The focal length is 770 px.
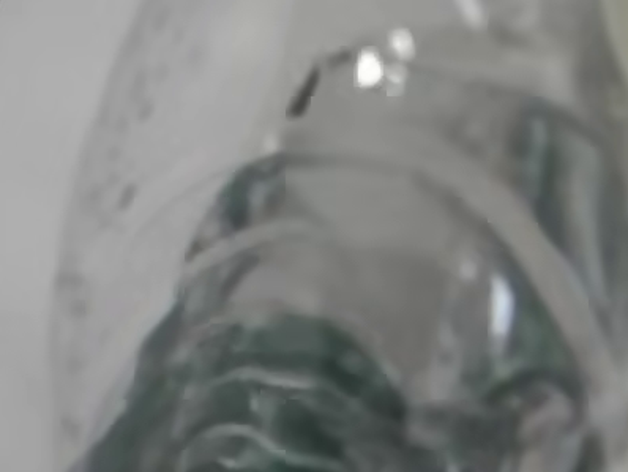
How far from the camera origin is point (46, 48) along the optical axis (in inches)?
13.38

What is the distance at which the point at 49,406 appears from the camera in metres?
0.290

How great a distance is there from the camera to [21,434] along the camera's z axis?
295 mm

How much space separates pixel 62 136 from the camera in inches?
12.65

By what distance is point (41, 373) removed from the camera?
296mm

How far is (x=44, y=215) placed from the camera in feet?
1.037

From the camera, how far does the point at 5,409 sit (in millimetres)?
302

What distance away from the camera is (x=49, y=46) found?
33.9 cm
